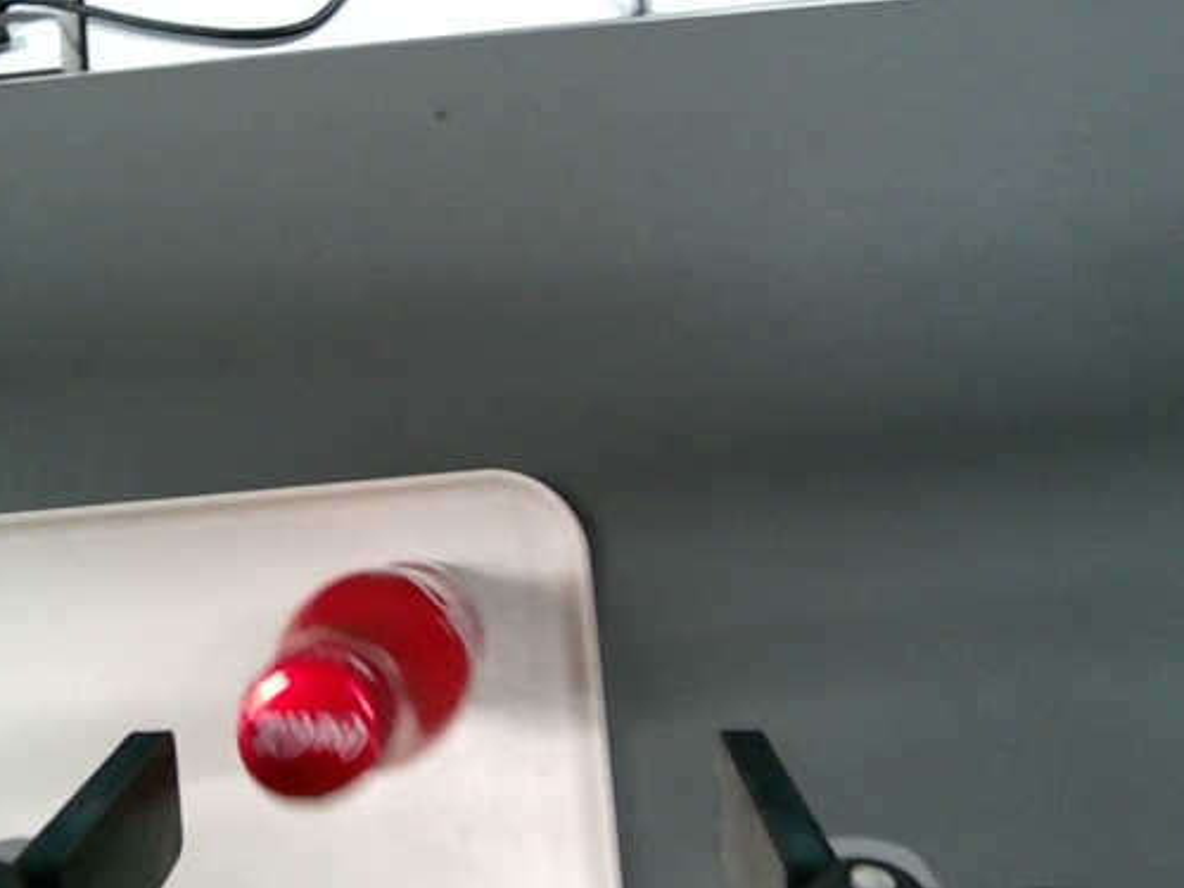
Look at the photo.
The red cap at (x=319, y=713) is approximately 3.2 centimeters in width.
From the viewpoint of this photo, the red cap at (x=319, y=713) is 19.0 centimeters away.
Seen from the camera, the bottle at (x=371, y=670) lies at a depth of 19.8 centimeters.
